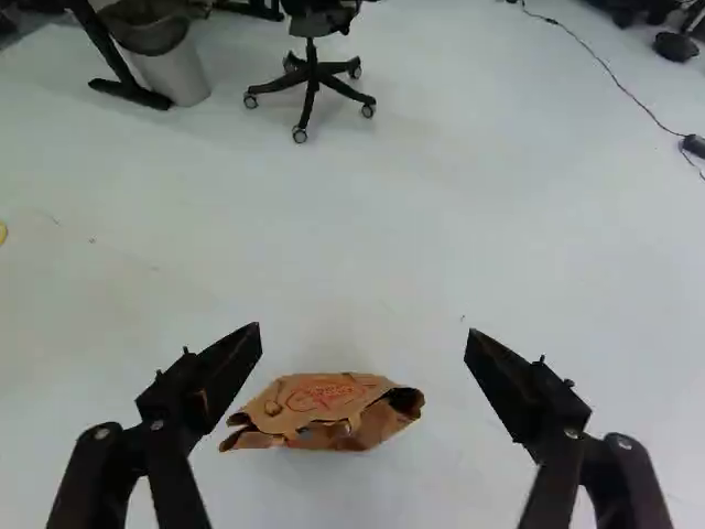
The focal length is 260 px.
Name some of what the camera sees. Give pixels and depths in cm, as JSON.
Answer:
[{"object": "brown paper grocery bag", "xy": [321, 411], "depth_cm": 53.0}]

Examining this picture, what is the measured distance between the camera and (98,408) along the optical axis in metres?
0.778

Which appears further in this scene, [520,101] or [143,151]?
[520,101]

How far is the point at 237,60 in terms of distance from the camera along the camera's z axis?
65.97 inches

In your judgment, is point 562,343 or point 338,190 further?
point 338,190

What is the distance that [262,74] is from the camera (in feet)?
5.243

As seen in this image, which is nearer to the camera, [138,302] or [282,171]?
[138,302]

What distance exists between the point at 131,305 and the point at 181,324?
0.212 meters

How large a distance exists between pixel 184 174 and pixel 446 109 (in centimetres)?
139.7

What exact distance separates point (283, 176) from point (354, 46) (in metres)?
1.265

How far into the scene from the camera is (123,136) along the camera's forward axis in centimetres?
133.3

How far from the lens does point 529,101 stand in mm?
1493

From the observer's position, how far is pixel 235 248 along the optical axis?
1.036 m

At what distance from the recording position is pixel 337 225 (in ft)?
3.578

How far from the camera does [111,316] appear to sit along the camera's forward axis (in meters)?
0.904

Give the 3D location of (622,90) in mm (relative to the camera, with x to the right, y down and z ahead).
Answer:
(1635, -1169, 1573)

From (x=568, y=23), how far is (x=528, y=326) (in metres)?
2.685

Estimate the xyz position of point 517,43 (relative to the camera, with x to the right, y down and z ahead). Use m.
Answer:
(1.093, -1.655, 1.809)
